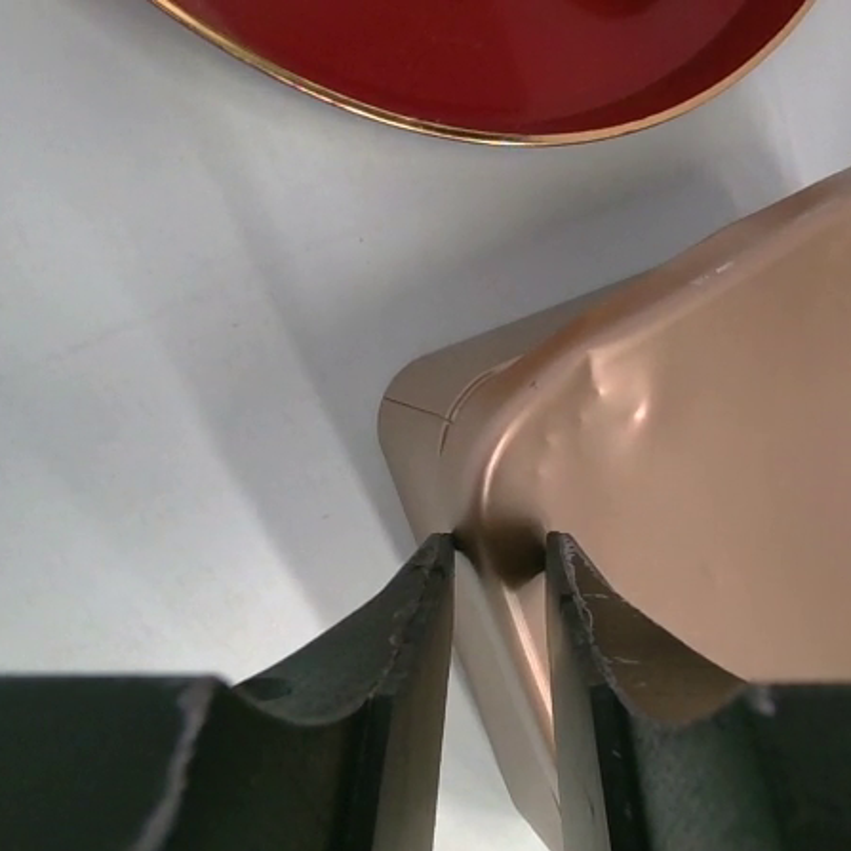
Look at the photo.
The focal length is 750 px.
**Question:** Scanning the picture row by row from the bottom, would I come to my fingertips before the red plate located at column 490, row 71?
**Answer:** Yes.

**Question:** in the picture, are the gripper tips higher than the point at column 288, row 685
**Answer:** Yes.

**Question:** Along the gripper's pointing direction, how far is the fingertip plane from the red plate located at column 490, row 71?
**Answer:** Approximately 14.4 cm.

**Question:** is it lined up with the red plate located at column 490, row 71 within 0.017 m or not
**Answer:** No

